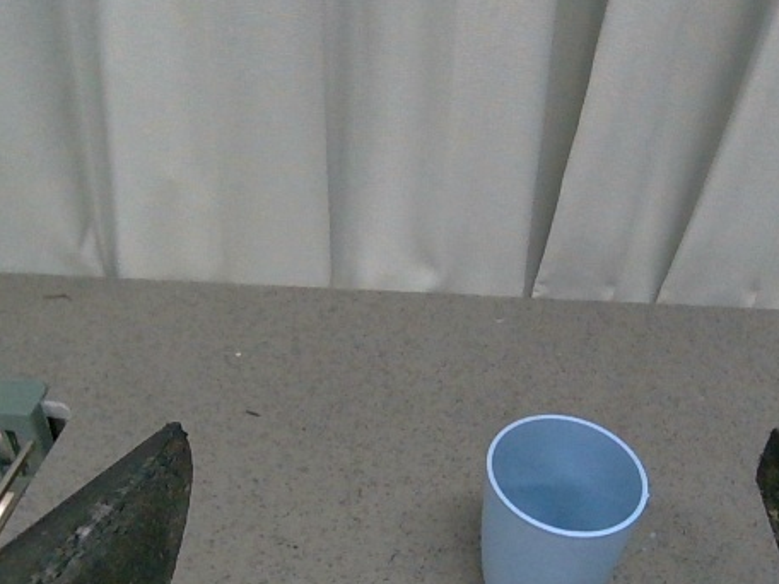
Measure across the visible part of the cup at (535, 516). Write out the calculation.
Real span ≈ 6.8 cm
Opposite edges: (486, 492), (618, 557)
Span in pixels = √((618 - 486)² + (557 - 492)²) = 147 px
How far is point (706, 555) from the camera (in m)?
0.425
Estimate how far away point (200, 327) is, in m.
0.595
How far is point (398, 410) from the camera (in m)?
0.520
